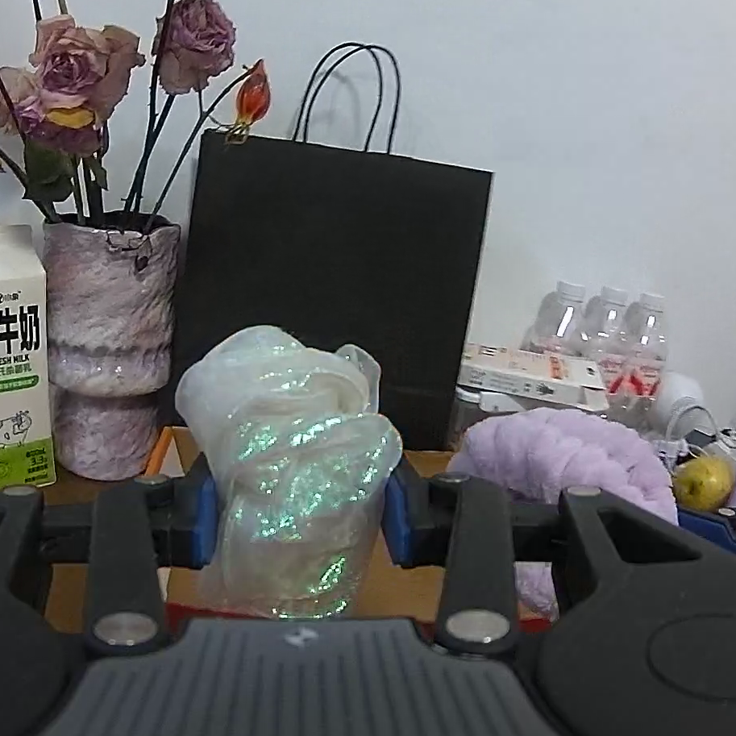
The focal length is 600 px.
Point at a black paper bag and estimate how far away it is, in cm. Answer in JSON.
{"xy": [335, 284], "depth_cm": 51.1}
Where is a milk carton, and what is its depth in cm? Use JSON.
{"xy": [5, 365], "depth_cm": 45.3}
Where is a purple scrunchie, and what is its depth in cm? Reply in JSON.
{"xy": [565, 458], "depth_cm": 18.1}
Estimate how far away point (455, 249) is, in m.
0.501
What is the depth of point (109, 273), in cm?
47.5
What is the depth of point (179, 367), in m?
0.518
